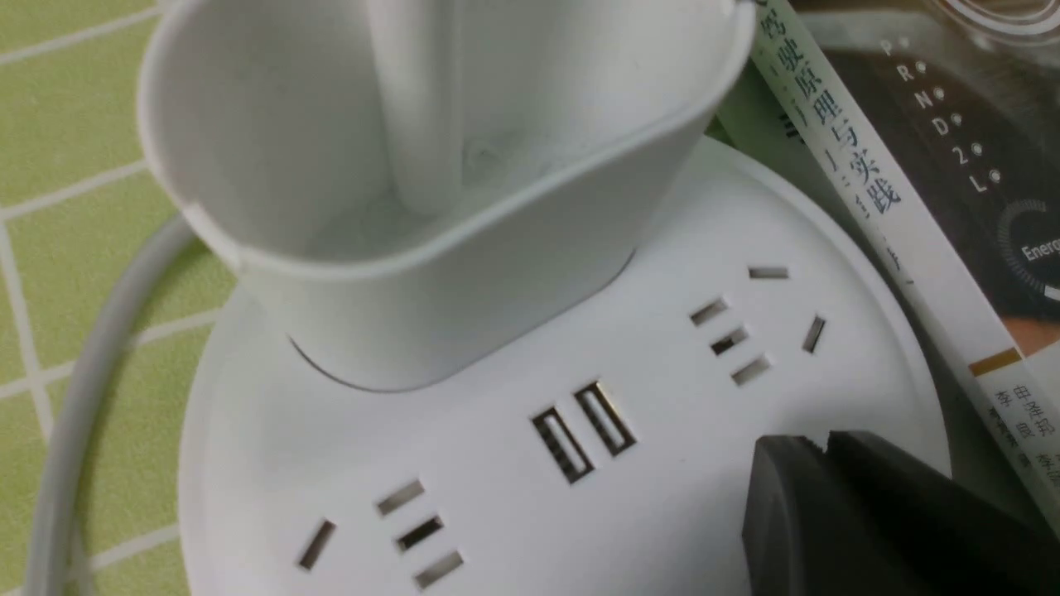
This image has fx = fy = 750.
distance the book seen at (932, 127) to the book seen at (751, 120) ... 0.041 m.
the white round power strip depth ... 0.126 m.
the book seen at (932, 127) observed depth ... 0.141 m.
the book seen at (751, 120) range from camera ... 0.172 m.
